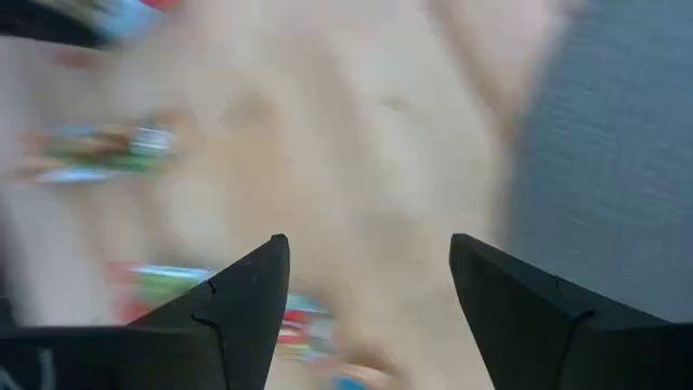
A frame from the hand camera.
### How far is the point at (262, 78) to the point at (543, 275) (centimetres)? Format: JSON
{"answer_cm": 16.1}

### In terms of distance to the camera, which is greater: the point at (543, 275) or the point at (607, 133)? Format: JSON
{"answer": "point at (607, 133)"}

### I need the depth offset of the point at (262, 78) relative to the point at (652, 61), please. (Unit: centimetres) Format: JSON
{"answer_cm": 5.1}

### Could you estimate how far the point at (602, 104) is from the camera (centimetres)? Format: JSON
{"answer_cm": 14.1}

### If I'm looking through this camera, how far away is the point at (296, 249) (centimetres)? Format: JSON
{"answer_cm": 18.2}

